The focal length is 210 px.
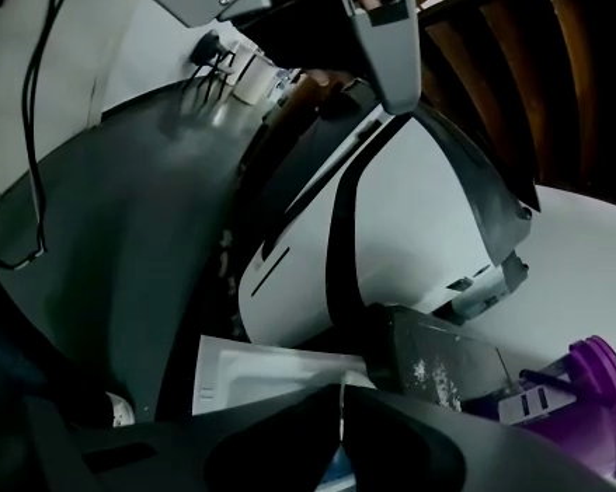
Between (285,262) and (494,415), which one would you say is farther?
(285,262)

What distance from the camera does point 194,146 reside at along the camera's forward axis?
5.300ft

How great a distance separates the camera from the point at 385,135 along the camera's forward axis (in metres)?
0.405

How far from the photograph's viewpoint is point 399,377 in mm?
120

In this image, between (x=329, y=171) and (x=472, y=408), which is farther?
(x=329, y=171)

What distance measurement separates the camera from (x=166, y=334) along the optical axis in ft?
2.287

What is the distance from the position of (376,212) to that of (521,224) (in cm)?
31.2

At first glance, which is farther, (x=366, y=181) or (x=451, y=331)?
(x=366, y=181)

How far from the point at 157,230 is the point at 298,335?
0.903 m

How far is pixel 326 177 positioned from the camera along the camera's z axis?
51.2 cm

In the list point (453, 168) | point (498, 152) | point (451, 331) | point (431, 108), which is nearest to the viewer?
point (451, 331)

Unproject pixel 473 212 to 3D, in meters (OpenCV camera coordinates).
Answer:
(0.272, -0.067, 0.292)

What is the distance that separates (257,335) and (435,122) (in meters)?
0.728

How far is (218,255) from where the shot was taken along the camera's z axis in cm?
107.0

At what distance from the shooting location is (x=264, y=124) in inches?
62.53

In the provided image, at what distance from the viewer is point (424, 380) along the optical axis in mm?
132

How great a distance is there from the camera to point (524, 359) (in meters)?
0.720

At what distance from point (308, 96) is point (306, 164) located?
0.817 meters

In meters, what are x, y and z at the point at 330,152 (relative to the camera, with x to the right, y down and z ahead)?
(0.051, -0.238, 0.524)

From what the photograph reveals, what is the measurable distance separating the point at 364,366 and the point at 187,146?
1.952 meters

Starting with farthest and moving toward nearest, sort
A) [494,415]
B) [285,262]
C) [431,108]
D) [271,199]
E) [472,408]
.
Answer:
1. [271,199]
2. [285,262]
3. [431,108]
4. [472,408]
5. [494,415]

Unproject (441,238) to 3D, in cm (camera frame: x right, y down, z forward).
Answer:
(23.6, -2.0, 33.5)

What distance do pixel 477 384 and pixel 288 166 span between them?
73.9 cm
